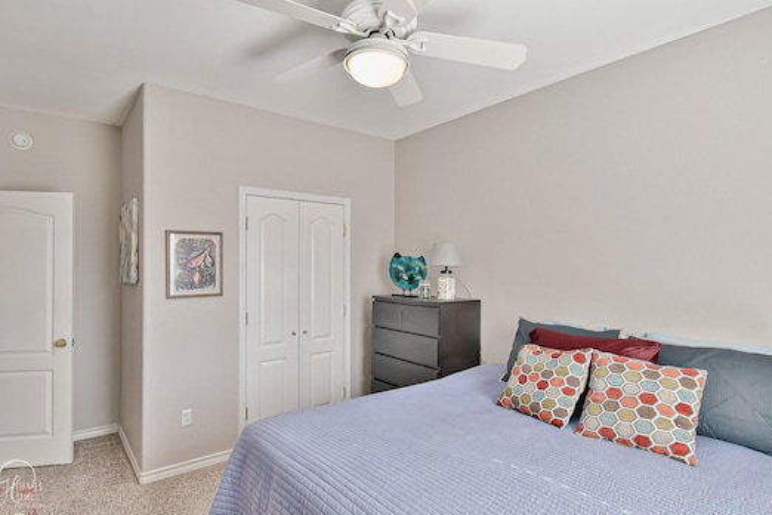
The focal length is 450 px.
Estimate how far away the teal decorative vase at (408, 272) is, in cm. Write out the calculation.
Edges: (408, 255), (408, 293)
True span ≈ 31.6 cm
Span in the image = 293 - 255 = 38 px
Distance from the camera = focal length * true span / span in the image = 450 * 31.6 / 38 = 374.2 cm
